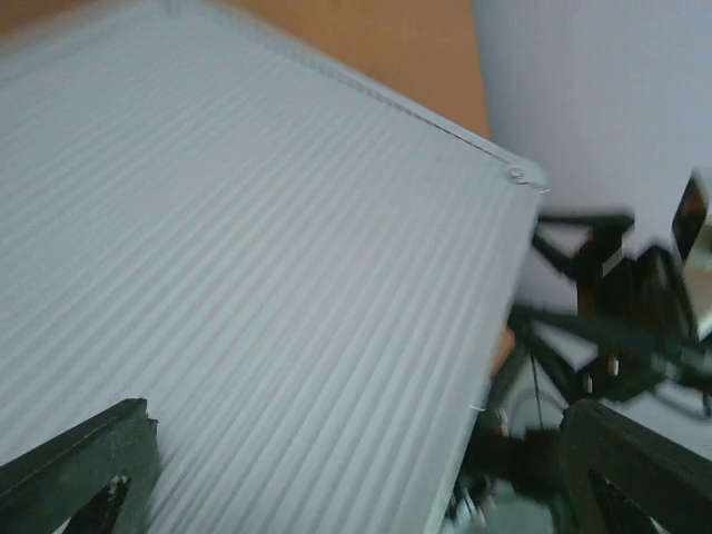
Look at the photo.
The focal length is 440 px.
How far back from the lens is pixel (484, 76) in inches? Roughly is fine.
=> approximately 29 inches
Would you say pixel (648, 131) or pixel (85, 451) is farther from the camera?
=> pixel (648, 131)
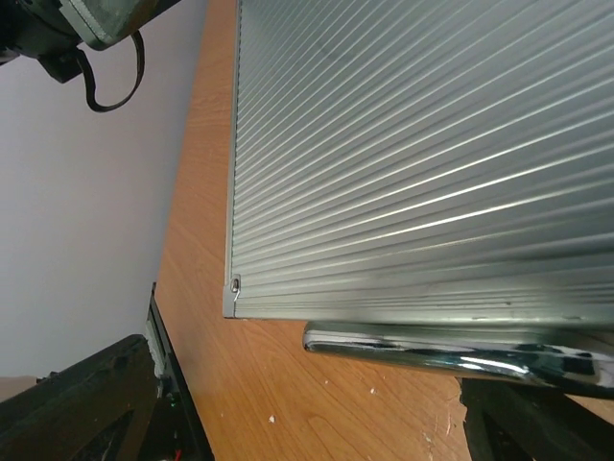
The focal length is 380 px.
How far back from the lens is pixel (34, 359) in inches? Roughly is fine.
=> approximately 24 inches
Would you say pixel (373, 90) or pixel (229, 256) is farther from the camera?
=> pixel (229, 256)
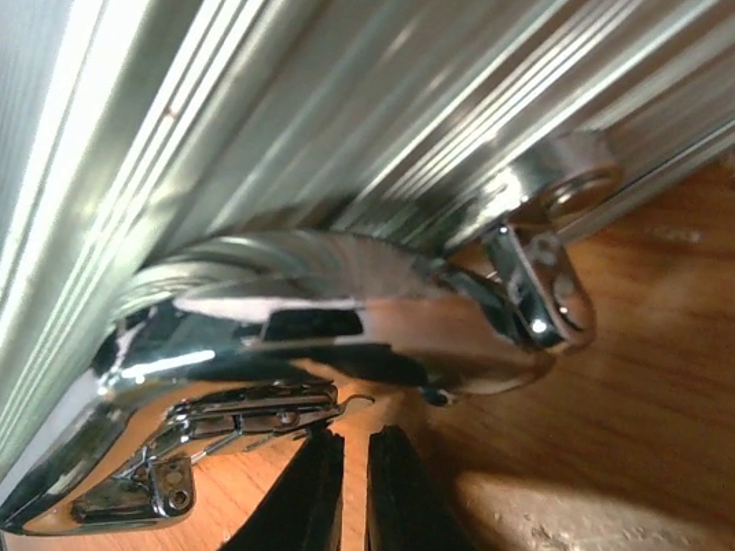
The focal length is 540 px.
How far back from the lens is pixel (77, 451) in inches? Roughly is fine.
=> approximately 3 inches
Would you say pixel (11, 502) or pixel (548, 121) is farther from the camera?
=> pixel (11, 502)
